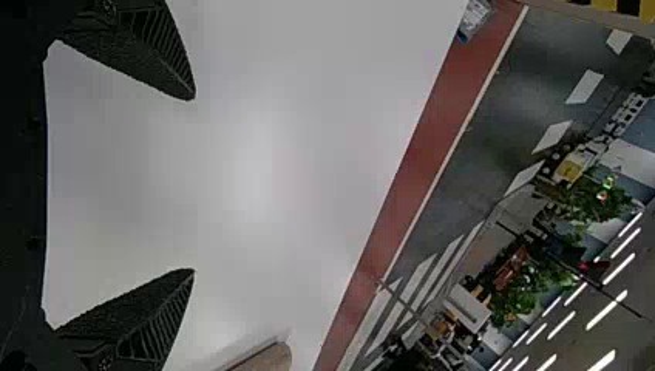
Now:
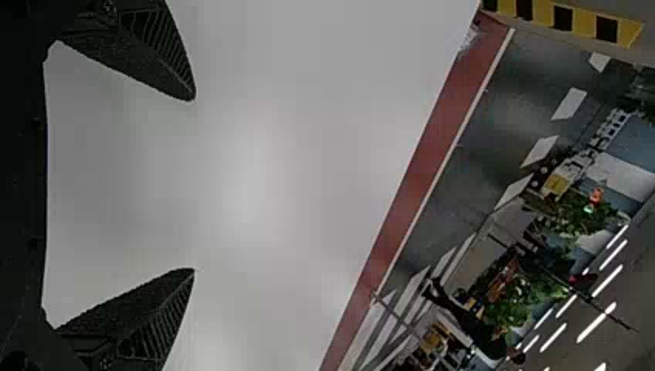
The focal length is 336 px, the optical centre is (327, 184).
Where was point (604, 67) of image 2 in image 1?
[623, 48]
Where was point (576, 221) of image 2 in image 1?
[588, 209]
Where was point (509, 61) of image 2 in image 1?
[521, 40]
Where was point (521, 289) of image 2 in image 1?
[529, 277]
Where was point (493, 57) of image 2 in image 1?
[505, 38]
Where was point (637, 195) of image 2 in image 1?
[652, 182]
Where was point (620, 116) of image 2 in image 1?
[637, 101]
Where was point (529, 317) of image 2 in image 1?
[536, 305]
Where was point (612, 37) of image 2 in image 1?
[634, 10]
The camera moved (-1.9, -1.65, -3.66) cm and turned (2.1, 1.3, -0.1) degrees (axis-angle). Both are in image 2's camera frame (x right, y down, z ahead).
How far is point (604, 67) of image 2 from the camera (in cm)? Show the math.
Same point in image 1: (623, 48)
Lens distortion: small
With the camera's turn undone = (623, 48) rotated by (-2.1, -1.3, 0.1) degrees = (606, 65)
Shift in x = 606 - 604 = 2 px, too small to triangulate
Estimated depth ~ 613.9 cm
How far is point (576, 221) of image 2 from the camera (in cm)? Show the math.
Same point in image 1: (588, 209)
Lens distortion: small
With the camera's turn undone = (588, 209) rotated by (-2.1, -1.3, 0.1) degrees = (577, 221)
Shift in x = 577 - 576 = 1 px, too small to triangulate
Estimated depth ~ 765.8 cm
